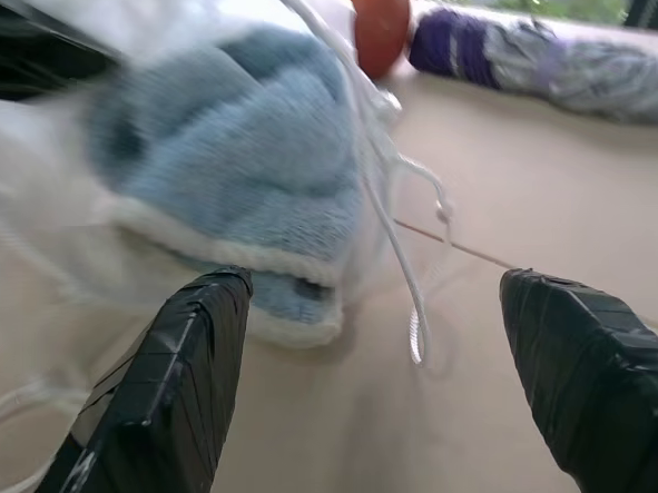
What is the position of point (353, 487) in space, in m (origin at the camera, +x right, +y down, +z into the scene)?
(0.008, 0.083, 0.151)

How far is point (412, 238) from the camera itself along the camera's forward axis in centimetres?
23.9

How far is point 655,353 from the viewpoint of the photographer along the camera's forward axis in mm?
62

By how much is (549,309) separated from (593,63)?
0.324 meters

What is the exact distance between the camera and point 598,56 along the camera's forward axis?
1.073 ft

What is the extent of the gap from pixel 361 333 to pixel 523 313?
113mm

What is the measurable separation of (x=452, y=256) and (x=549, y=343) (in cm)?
15.3

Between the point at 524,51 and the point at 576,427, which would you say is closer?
the point at 576,427

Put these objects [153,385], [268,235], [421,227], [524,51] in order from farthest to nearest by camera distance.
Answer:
[524,51] > [421,227] > [268,235] > [153,385]

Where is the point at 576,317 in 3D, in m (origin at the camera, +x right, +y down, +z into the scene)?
(0.041, 0.012, 0.072)

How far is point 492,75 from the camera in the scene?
0.364 meters

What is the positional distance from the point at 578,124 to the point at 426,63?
139 millimetres

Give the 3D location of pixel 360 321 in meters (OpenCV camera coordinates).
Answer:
(0.014, 0.034, 0.202)

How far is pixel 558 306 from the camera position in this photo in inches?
3.04

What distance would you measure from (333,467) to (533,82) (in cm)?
32.2

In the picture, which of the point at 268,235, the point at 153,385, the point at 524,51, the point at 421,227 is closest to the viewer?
the point at 153,385

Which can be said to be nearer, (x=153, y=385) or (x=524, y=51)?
(x=153, y=385)

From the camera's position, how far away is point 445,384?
17.8 cm

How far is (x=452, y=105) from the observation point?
0.362m

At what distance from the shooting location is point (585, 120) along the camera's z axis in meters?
0.333

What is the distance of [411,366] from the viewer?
0.606 feet

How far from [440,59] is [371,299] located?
26.6 cm
